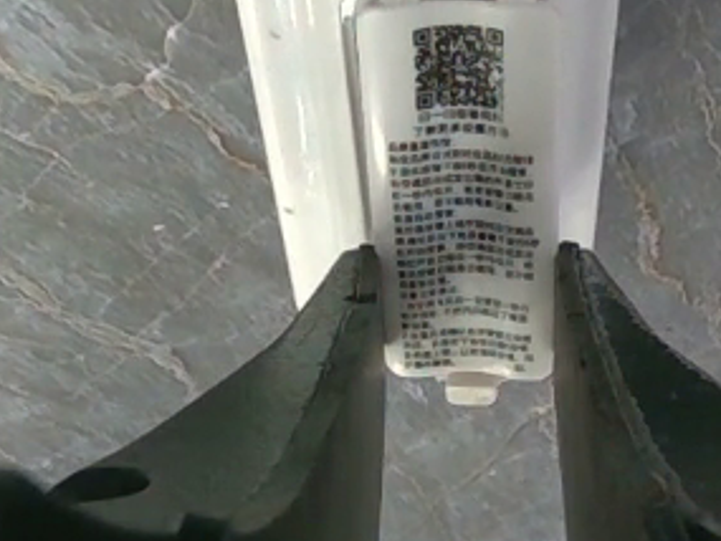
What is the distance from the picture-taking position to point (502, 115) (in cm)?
13.3

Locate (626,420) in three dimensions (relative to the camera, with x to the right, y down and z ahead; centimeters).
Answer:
(2.1, 1.2, 8.6)

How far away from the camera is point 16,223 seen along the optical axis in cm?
18.0

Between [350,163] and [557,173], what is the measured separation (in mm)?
27

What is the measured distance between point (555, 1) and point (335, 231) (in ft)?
0.15

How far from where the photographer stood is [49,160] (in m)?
0.17

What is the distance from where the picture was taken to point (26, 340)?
0.20m

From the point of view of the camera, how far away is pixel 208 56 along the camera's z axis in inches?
6.20

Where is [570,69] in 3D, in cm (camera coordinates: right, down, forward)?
(2.6, -2.5, 13.2)

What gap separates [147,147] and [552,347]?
0.07 m

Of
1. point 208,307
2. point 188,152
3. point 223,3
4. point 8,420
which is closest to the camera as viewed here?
point 223,3

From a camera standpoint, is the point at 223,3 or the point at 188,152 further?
the point at 188,152

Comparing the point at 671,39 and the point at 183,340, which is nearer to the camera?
the point at 671,39

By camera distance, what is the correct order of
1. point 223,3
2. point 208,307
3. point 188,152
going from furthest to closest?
1. point 208,307
2. point 188,152
3. point 223,3

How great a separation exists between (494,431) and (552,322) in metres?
0.11

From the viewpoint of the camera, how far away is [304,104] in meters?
0.14

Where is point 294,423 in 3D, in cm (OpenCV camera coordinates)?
(-0.5, 1.2, 8.8)

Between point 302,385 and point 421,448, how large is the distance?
156 millimetres

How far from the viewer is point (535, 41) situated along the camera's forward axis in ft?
0.41

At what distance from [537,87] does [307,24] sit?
29 mm

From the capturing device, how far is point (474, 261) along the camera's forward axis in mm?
146

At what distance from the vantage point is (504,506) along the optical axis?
27.5 centimetres
